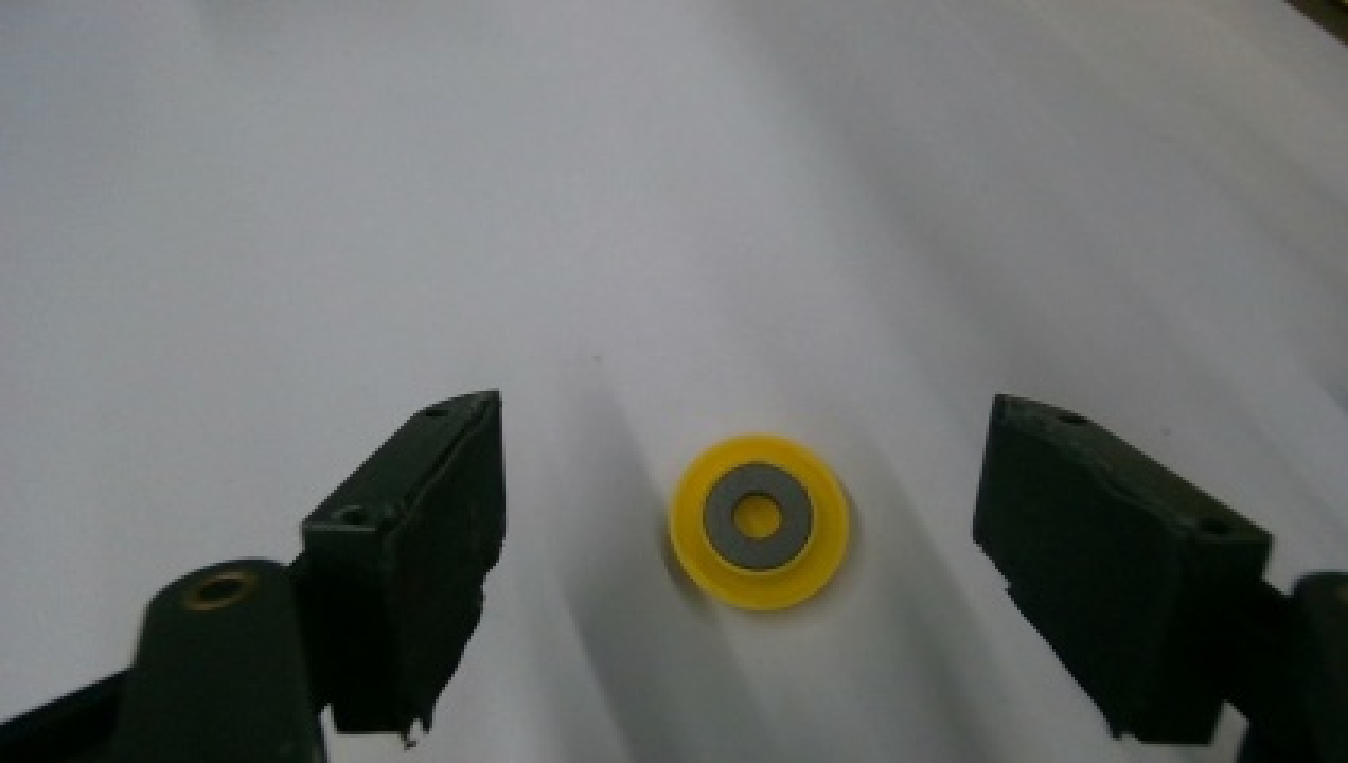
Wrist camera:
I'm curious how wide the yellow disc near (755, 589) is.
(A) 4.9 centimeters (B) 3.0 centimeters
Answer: B
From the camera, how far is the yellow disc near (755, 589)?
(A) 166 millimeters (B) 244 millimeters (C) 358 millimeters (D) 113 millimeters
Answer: D
